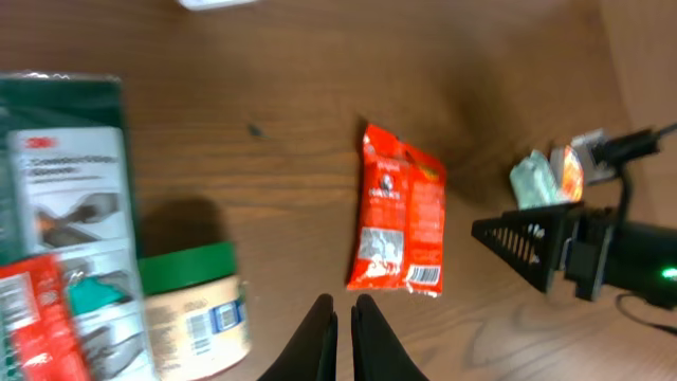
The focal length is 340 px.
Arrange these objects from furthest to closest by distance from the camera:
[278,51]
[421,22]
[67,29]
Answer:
[421,22] > [278,51] > [67,29]

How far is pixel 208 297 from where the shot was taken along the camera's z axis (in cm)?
22.5

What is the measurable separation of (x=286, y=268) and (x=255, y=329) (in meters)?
0.058

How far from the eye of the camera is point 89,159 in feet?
0.824

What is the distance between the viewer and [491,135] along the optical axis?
0.478m

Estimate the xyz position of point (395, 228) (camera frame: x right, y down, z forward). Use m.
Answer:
(0.054, 0.037, 0.343)

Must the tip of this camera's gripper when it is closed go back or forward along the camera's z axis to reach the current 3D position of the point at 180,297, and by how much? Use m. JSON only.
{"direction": "forward", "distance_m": 0.123}

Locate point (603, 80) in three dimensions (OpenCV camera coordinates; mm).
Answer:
(507, -212, 656)

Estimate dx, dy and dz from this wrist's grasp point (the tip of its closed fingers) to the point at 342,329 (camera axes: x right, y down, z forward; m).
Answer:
(0.002, 0.102, 0.240)

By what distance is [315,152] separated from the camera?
0.349 meters

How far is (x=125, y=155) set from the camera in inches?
10.64

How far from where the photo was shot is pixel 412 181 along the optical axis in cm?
35.6

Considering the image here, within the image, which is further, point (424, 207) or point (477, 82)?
point (477, 82)

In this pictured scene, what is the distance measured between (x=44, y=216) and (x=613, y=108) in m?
0.863

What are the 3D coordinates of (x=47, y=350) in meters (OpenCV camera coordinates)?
(-0.188, 0.103, 0.218)

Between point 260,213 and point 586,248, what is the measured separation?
0.265 m

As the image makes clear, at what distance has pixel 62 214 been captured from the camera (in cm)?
23.7

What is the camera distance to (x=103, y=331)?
236 mm

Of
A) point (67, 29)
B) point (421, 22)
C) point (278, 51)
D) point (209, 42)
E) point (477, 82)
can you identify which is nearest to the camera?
point (67, 29)

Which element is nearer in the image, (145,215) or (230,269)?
(230,269)

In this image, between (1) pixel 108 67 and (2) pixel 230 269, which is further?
(1) pixel 108 67

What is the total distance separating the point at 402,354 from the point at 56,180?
277 mm

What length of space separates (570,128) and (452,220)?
32.9cm

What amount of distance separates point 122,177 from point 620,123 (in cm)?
82.8

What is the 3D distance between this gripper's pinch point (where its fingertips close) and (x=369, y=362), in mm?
35

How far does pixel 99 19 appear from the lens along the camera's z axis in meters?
0.276

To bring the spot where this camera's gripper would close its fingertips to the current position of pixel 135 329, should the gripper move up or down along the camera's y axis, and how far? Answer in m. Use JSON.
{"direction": "down", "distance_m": 0.067}
